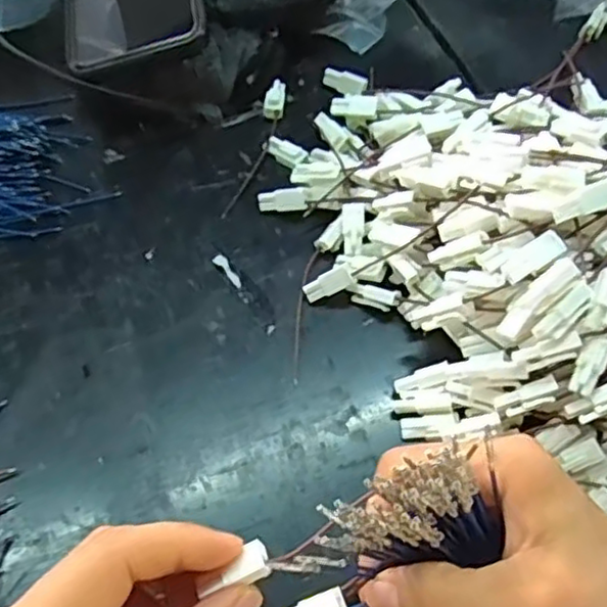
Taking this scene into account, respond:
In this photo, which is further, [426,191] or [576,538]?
[426,191]

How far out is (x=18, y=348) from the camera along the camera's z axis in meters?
0.328

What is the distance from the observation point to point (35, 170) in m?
0.372

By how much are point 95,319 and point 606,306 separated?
0.225m

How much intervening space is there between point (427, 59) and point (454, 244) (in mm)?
193

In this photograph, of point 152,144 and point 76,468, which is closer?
point 76,468

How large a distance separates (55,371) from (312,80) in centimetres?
21.9

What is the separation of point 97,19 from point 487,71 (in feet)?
0.885

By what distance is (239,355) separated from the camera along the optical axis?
0.324 metres

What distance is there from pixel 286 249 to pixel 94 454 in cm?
13.4

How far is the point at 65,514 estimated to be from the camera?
0.943 ft

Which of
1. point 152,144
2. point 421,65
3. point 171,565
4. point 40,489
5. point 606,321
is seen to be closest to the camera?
point 171,565

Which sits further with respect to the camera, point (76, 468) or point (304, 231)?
point (304, 231)

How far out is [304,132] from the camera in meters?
0.389

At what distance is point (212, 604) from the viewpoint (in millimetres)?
213

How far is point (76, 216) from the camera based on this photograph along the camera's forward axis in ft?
1.197

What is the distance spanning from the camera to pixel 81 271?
0.349 metres

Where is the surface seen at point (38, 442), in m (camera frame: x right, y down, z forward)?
(-0.117, 0.062, 0.304)

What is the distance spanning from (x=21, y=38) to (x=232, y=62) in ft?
0.396

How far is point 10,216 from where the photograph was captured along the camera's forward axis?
0.360 m

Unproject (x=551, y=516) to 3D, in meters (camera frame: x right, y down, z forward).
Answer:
(0.078, 0.067, 0.221)

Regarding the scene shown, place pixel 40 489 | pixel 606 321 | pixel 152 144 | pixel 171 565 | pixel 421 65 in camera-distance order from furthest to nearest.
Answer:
pixel 421 65
pixel 152 144
pixel 40 489
pixel 606 321
pixel 171 565

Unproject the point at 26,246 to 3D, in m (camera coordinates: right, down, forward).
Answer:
(-0.143, -0.029, 0.357)
